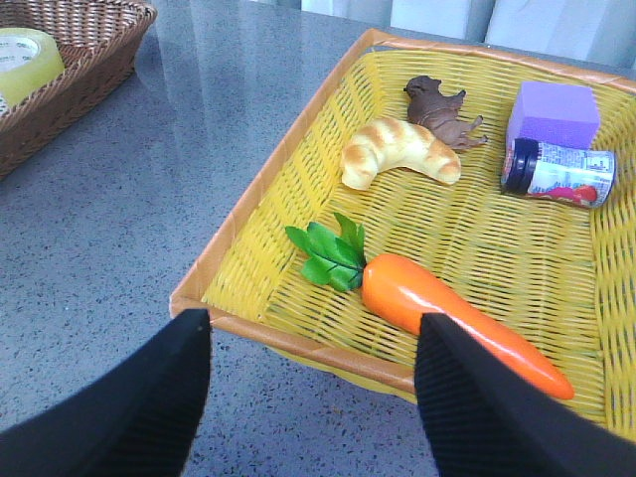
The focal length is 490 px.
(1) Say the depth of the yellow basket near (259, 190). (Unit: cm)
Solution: 32.4 centimeters
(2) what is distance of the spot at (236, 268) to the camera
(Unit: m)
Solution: 0.296 meters
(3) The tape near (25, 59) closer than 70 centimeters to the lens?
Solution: Yes
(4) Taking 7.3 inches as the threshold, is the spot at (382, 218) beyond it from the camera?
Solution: Yes
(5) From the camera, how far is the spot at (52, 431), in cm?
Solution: 6.5 centimeters
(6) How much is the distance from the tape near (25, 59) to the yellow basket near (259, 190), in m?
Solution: 0.332 meters
